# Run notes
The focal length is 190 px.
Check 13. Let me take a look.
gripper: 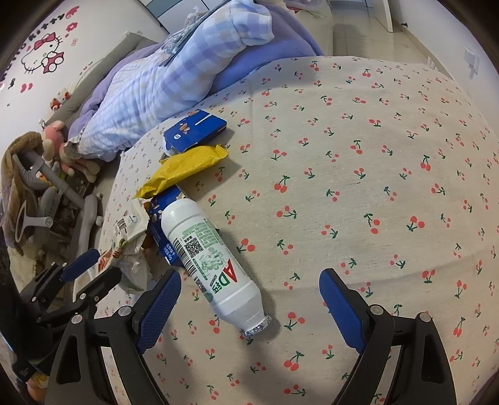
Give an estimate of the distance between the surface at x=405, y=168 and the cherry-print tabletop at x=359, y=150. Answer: 5.0 cm
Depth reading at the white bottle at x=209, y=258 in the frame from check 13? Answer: 12.8 cm
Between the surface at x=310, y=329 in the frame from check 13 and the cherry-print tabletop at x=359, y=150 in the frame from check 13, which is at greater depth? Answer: the cherry-print tabletop at x=359, y=150 in the frame from check 13
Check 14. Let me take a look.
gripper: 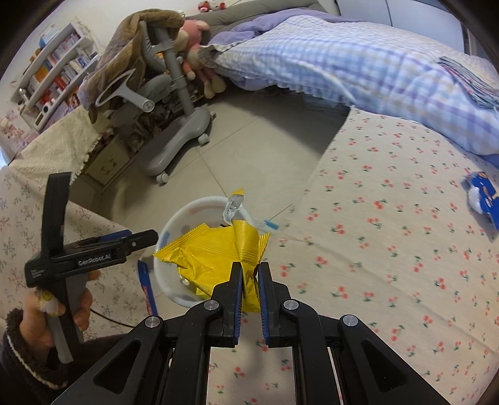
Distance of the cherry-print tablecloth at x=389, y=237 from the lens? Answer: 17.9 cm
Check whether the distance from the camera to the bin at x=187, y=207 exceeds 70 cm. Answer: no
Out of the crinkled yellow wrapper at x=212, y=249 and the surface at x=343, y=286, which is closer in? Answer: the crinkled yellow wrapper at x=212, y=249
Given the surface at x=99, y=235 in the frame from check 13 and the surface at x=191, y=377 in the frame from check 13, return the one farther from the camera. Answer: the surface at x=99, y=235 in the frame from check 13
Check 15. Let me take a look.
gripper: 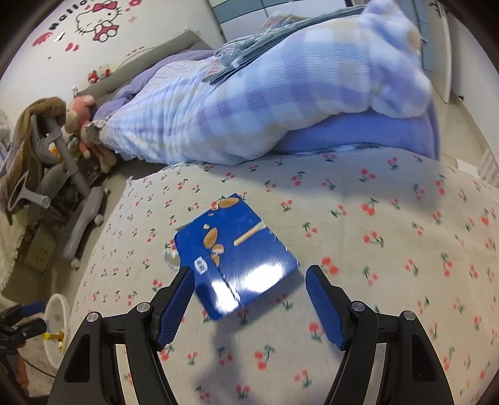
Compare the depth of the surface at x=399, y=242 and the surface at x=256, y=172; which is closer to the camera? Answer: the surface at x=399, y=242
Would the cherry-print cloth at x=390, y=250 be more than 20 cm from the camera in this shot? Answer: no
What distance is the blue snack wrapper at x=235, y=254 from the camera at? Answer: 13.4 cm
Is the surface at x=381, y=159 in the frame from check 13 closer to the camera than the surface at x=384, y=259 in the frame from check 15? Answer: no
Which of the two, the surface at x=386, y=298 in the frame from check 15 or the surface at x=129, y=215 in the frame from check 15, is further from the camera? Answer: the surface at x=129, y=215 in the frame from check 15
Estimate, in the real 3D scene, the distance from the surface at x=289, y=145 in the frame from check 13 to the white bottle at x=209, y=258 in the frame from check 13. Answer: 14.0 cm
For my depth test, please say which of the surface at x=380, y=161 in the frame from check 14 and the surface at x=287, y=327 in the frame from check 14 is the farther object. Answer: the surface at x=380, y=161 in the frame from check 14
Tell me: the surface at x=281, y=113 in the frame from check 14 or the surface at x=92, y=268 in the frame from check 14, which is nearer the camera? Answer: the surface at x=92, y=268 in the frame from check 14
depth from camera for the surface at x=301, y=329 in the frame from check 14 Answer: 6.1 cm
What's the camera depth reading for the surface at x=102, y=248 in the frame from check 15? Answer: 25.3 cm
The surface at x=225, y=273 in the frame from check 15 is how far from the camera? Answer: 12.8 cm
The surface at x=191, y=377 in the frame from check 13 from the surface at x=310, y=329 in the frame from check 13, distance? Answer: 13.4 cm
